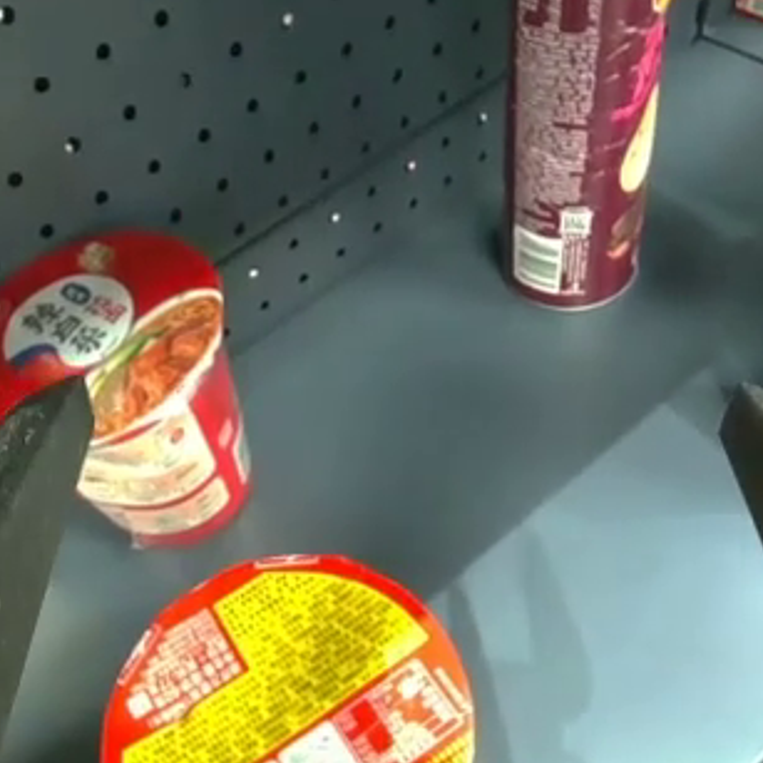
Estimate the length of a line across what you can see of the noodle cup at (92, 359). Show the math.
True span ~ 11.4 cm
Edges: (74, 244), (119, 524)
Span in the image = sqrt((119 - 74)**2 + (524 - 244)**2) = 284 px
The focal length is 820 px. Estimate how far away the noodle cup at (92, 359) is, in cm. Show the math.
Distance = focal length * true span / span in the image = 820 * 11.4 / 284 = 32.9 cm
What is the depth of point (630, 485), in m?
0.346
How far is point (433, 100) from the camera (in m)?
0.406
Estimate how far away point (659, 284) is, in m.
0.405
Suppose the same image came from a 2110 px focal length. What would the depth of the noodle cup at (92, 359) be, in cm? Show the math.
Distance = focal length * true span / span in the image = 2110 * 11.4 / 284 = 84.7 cm
